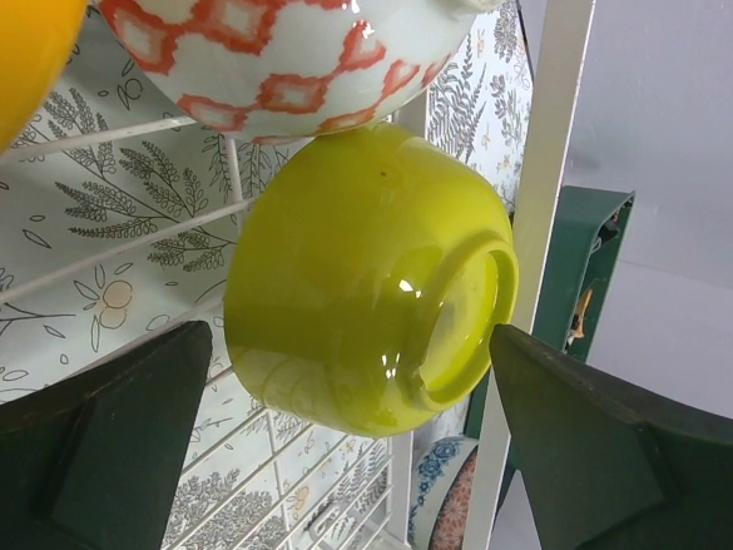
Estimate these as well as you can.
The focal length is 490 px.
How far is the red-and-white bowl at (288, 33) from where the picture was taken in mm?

89 millimeters

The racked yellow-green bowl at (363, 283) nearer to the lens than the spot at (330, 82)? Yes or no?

No

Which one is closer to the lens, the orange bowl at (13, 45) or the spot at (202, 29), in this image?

The orange bowl at (13, 45)

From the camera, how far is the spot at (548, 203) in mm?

175 millimeters

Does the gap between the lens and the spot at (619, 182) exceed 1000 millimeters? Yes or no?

No

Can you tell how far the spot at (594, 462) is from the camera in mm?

86 millimeters

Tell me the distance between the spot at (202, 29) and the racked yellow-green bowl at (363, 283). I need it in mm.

68 millimeters

